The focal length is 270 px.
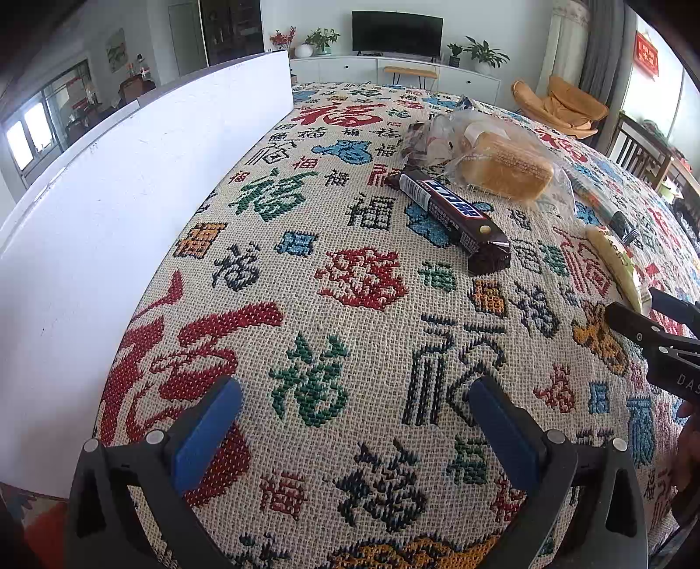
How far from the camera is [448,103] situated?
35.9 cm

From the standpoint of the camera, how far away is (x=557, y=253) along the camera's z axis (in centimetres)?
15.5

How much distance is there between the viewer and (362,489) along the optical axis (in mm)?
87

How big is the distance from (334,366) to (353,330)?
0.77 inches

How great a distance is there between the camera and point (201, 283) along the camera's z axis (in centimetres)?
14.1

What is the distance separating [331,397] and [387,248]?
0.09 m

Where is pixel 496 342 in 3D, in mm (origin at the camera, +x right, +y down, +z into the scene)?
(71, 21, 120)

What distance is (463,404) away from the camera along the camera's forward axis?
0.347 ft

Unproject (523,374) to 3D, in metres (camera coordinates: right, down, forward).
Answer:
(0.083, 0.036, 0.110)

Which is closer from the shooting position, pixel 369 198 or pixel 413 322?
pixel 413 322

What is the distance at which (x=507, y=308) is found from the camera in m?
0.13

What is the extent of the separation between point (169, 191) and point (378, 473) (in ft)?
0.67

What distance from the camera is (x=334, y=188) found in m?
0.19

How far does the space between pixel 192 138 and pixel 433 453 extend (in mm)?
246

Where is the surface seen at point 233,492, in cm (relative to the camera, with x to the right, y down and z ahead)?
(-5.0, 7.9, 8.3)

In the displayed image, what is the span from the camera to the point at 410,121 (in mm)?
285

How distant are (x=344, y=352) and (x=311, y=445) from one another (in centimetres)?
4.4

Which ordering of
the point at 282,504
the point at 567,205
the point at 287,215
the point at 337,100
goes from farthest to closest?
the point at 337,100, the point at 567,205, the point at 287,215, the point at 282,504

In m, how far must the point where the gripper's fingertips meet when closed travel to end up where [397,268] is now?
0.06

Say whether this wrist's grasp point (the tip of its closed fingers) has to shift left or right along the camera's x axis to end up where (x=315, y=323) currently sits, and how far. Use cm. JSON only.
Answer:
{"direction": "left", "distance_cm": 1.8}

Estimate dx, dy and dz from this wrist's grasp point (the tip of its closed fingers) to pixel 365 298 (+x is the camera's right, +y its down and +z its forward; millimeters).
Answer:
(6, -36, 5)

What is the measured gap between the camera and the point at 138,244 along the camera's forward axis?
0.13 metres

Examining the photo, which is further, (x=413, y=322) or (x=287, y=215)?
(x=287, y=215)

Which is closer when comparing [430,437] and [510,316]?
[430,437]

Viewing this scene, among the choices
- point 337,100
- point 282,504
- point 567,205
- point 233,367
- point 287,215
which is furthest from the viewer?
point 337,100

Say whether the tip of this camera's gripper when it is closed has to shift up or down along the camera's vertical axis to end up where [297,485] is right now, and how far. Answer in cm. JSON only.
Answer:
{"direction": "down", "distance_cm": 3.8}

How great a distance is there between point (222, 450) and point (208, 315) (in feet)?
0.23
